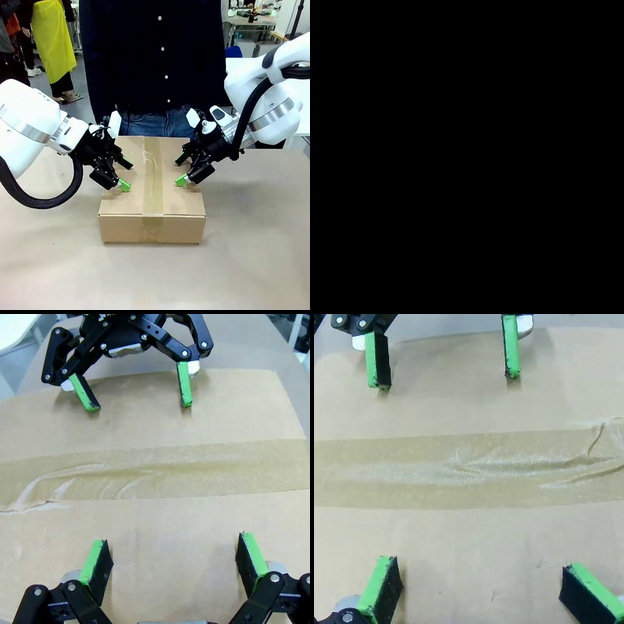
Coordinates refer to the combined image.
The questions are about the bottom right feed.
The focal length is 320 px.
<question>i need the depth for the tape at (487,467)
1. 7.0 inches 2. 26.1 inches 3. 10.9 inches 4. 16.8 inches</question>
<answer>1</answer>
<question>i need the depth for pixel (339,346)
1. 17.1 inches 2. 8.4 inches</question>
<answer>1</answer>
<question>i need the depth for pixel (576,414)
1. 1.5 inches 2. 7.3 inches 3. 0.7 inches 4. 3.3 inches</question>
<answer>2</answer>
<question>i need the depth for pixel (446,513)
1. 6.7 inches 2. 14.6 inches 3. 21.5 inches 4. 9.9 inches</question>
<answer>1</answer>
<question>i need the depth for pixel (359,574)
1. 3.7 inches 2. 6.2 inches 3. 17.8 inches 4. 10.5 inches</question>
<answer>2</answer>
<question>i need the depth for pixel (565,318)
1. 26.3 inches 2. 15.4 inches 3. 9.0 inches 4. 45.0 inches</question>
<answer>2</answer>
